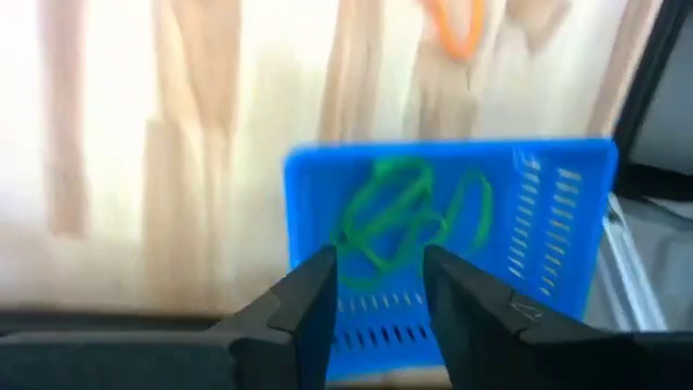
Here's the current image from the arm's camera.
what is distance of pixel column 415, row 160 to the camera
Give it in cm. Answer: It's 20.5 centimetres away.
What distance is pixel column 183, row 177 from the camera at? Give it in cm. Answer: That's 18.7 centimetres.
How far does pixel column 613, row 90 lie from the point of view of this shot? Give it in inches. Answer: I'd estimate 8.5 inches.
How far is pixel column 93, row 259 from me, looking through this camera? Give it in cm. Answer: Approximately 19.1 centimetres.
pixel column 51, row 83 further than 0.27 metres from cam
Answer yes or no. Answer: No
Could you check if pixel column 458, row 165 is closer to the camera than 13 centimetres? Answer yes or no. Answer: No
